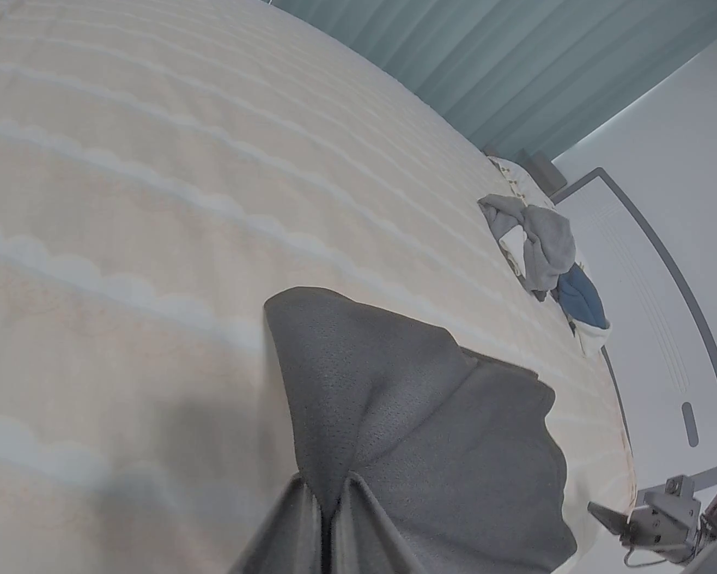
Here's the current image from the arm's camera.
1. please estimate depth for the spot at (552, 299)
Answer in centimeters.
About 66.0cm from the camera.
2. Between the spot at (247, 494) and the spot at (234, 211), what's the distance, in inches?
About 6.1in.
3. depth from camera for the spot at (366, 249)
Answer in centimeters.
23.0cm.
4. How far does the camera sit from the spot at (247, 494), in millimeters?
Roughly 91mm from the viewpoint.
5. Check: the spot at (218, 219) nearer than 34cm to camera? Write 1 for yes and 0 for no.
1
